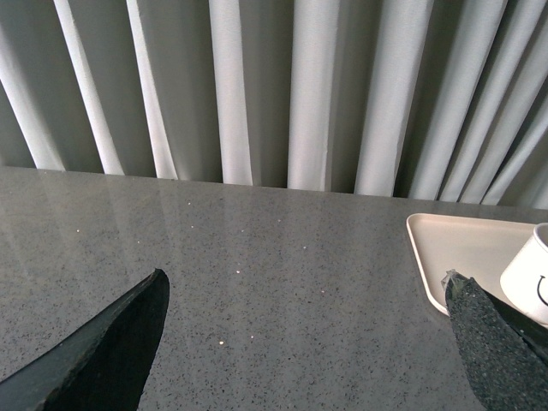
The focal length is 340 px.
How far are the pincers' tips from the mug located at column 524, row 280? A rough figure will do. Distance is 0.41 meters.
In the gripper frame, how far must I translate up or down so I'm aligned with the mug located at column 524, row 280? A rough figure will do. It's 0.20 meters down in the gripper's frame.
